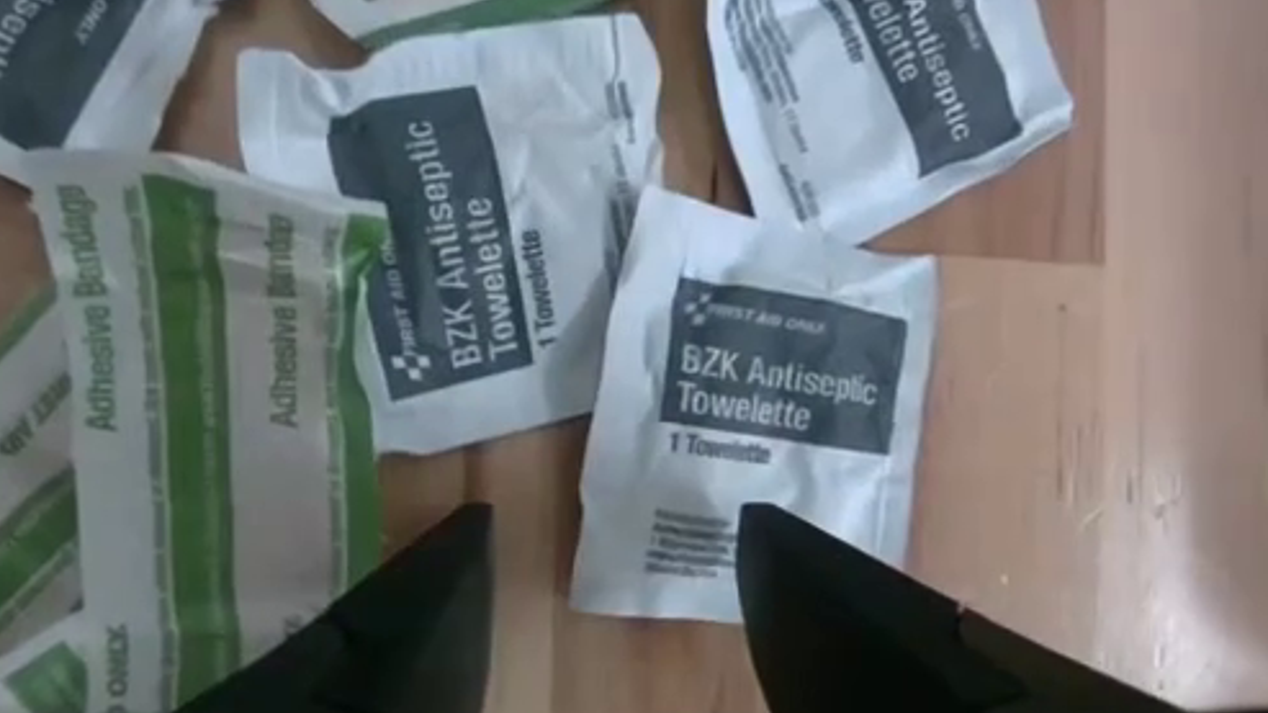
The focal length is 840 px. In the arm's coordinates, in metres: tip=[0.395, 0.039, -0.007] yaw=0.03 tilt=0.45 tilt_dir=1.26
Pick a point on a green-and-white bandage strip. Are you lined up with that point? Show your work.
Green-and-white bandage strip: at (209, 261)
Where the gripper would land: (621, 532)
Error right in the picture ≈ -0.050 m
Error up in the picture ≈ 0.033 m
Picture right, in the arm's axes = (cos(yaw), sin(yaw)) = (cos(0.03), sin(0.03)) = (1.000, 0.030)
Picture up, in the arm's axes = (-sin(yaw), cos(yaw)) = (-0.030, 1.000)
Move = error right × picture right + error up × picture up = -0.050 × (1.000, 0.030) + 0.033 × (-0.030, 1.000) = (-0.051, 0.032) m
Target = tip + move = (0.395, 0.039) + (-0.051, 0.032) = (0.344, 0.071) m
Distance to move = √((-0.051)² + 0.032²) = 0.060 m
Lined up (within 0.02 m)? 0.060 ≥ 0.02, so no
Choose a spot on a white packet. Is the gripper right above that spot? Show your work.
White packet: at (489, 124)
Where the gripper would land: (621, 532)
Error right in the picture ≈ -0.018 m
Error up in the picture ≈ 0.053 m
Picture right, in the arm's axes = (cos(yaw), sin(yaw)) = (cos(0.03), sin(0.03)) = (1.000, 0.030)
Picture up, in the arm's axes = (-sin(yaw), cos(yaw)) = (-0.030, 1.000)
Move = error right × picture right + error up × picture up = -0.018 × (1.000, 0.030) + 0.053 × (-0.030, 1.000) = (-0.020, 0.052) m
Target = tip + move = (0.395, 0.039) + (-0.020, 0.052) = (0.375, 0.091) m
Distance to move = √((-0.020)² + 0.052²) = 0.056 m
Lined up (within 0.02 m)? 0.056 ≥ 0.02, so no
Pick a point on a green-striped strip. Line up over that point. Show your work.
Green-striped strip: at (181, 202)
Where the gripper would land: (621, 532)
Error right in the picture ≈ -0.053 m
Error up in the picture ≈ 0.038 m
Picture right, in the arm's axes = (cos(yaw), sin(yaw)) = (cos(0.03), sin(0.03)) = (1.000, 0.030)
Picture up, in the arm's axes = (-sin(yaw), cos(yaw)) = (-0.030, 1.000)
Move = error right × picture right + error up × picture up = -0.053 × (1.000, 0.030) + 0.038 × (-0.030, 1.000) = (-0.054, 0.036) m
Target = tip + move = (0.395, 0.039) + (-0.054, 0.036) = (0.341, 0.075) m
Distance to move = √((-0.054)² + 0.036²) = 0.065 m
Lined up to begin with (within 0.02 m)? 0.065 ≥ 0.02, so no
